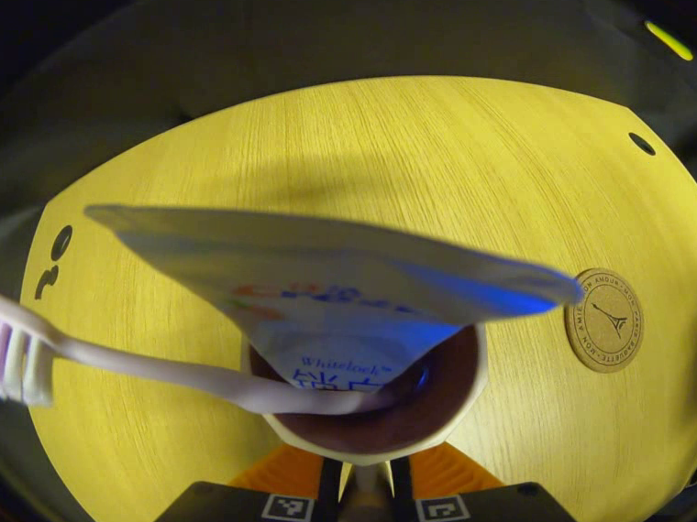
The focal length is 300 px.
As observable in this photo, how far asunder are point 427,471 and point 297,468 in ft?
0.15

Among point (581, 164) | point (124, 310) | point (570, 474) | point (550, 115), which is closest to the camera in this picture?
point (570, 474)

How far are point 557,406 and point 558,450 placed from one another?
0.04m

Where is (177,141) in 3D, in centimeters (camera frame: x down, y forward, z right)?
(-16.9, 28.3, -20.5)

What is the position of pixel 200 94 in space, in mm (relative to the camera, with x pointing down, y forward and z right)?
(-226, 259, -174)

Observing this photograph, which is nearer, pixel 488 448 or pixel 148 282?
pixel 488 448

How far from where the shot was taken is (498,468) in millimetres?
128

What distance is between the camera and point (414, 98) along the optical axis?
0.28 metres

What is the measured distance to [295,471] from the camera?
7.4cm

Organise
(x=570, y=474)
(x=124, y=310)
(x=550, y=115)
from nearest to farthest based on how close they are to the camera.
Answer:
(x=570, y=474)
(x=124, y=310)
(x=550, y=115)

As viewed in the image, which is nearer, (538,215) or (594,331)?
(594,331)

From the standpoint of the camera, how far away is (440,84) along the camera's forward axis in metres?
0.29

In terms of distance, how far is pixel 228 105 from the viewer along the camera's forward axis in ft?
0.97

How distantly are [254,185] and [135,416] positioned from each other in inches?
9.51

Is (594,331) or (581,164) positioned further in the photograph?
(581,164)

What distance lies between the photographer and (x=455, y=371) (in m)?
0.08

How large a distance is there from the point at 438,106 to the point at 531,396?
319 millimetres

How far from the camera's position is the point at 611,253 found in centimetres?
18.6

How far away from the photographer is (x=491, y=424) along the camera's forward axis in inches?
5.67

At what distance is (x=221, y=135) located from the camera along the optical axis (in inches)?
10.78

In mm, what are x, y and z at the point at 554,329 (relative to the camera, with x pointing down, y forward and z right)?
(51, 166, 146)

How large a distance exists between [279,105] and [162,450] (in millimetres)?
393

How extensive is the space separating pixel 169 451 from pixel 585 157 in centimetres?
51.3
